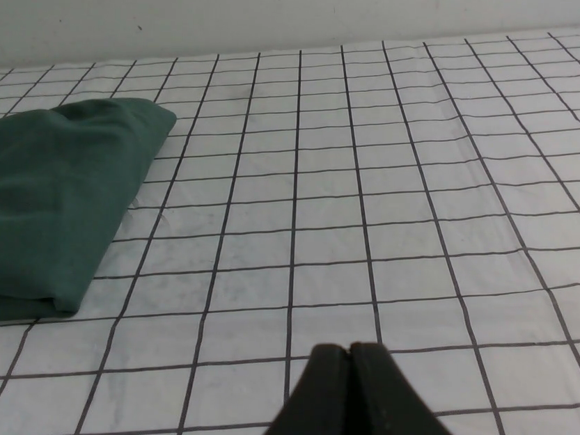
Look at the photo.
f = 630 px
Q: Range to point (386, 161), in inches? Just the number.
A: 20.0
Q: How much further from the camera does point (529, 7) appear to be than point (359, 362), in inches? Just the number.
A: 25.2
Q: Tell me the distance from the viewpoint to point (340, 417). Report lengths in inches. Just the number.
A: 3.4
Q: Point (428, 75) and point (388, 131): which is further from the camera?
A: point (428, 75)
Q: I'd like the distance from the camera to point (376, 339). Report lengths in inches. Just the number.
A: 13.3
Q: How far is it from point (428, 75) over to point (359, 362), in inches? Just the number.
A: 23.6
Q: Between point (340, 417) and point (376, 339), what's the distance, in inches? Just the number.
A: 10.1
